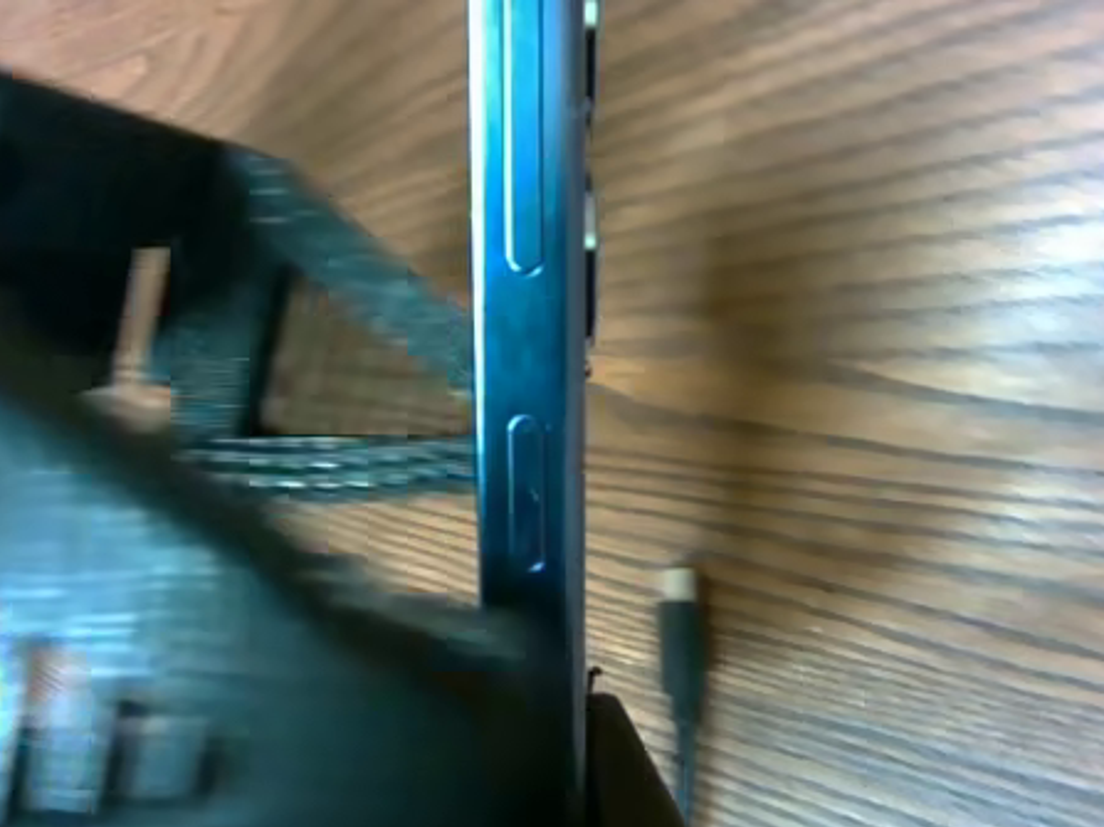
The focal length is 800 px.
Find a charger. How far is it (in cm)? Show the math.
Position in the image: (685, 652)
Endpoints: (677, 567), (695, 818)
Apparent size = sqrt((695 - 677)^2 + (818 - 567)^2) = 252 px
Actual size: about 5.7 cm
Distance from the camera = focal length * actual size / apparent size = 800 * 5.7 / 252 = 18.1 cm
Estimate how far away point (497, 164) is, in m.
0.067
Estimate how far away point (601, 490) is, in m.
0.196
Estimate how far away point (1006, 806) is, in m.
0.145
